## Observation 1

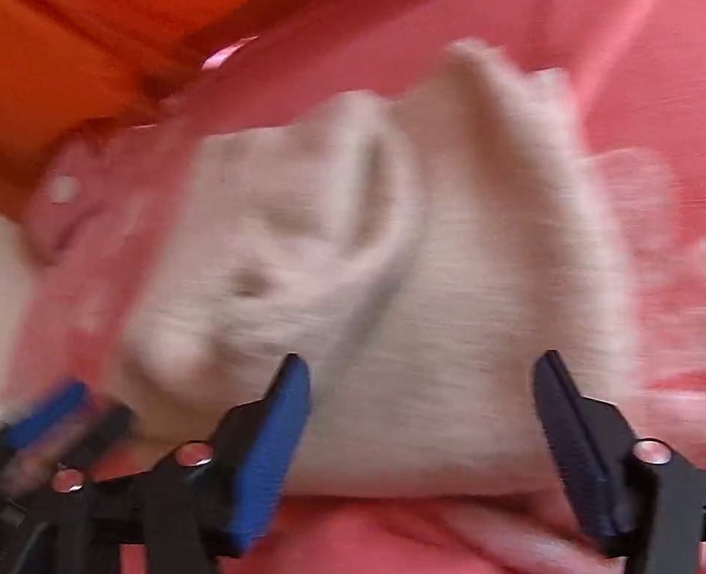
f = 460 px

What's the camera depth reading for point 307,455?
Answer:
Roughly 165 millimetres.
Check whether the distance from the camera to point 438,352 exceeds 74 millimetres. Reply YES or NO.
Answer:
YES
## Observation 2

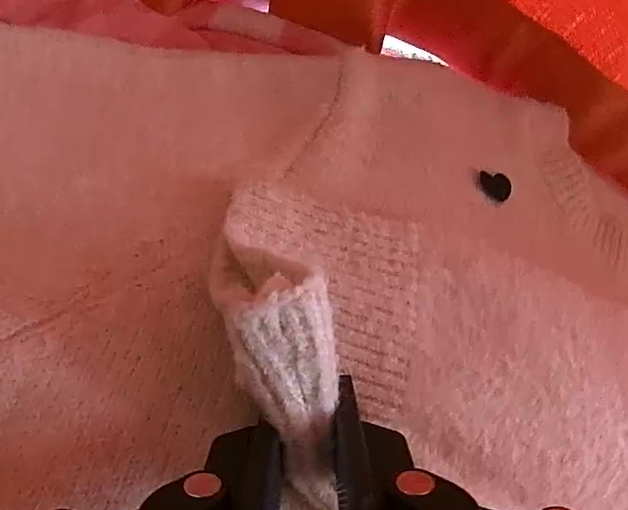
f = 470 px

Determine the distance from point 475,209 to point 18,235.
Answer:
Approximately 182 millimetres.
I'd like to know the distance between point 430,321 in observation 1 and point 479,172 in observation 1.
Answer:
My estimate is 71 millimetres.
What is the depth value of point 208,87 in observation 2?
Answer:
Somewhere near 189 millimetres.
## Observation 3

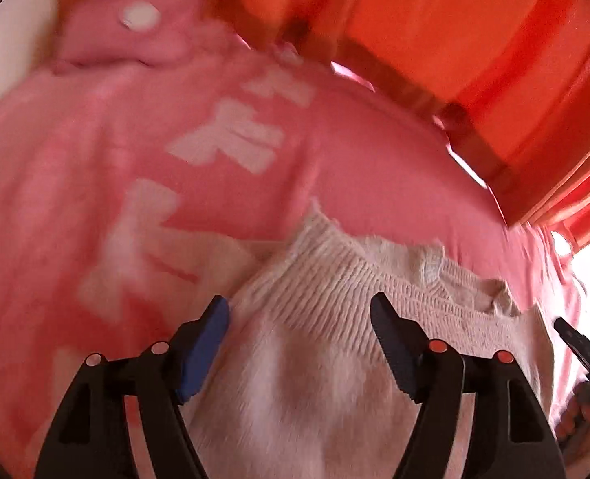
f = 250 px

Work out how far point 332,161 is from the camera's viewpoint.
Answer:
Around 246 millimetres.
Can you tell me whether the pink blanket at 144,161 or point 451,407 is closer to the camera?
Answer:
Point 451,407 is in front.
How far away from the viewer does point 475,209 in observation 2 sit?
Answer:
It's about 201 millimetres away.
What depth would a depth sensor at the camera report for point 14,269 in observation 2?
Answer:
It's 127 millimetres away.
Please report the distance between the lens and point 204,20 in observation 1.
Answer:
Its depth is about 545 millimetres.
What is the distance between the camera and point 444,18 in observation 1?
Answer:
I'd estimate 332 millimetres.
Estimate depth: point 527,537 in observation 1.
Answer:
126 millimetres.
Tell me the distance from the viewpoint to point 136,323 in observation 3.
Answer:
I'd say 120 millimetres.
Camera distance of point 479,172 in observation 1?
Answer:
188 millimetres, roughly.
